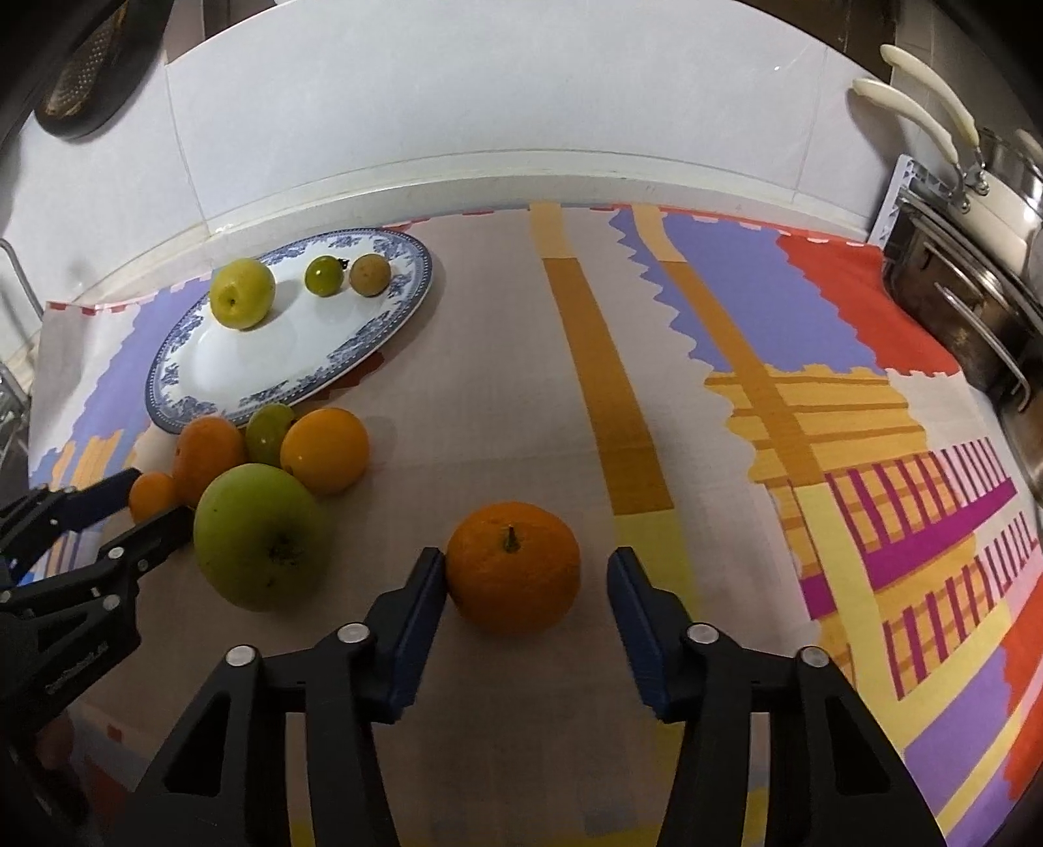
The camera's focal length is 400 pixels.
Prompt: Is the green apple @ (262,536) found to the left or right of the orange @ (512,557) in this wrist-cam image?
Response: Left.

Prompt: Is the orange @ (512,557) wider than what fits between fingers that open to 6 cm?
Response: No.

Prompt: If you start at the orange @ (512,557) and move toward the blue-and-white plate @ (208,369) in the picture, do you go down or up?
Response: Up.

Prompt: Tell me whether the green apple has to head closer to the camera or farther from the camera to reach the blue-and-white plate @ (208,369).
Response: Farther.

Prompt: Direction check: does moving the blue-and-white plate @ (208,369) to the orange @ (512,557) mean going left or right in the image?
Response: Right.

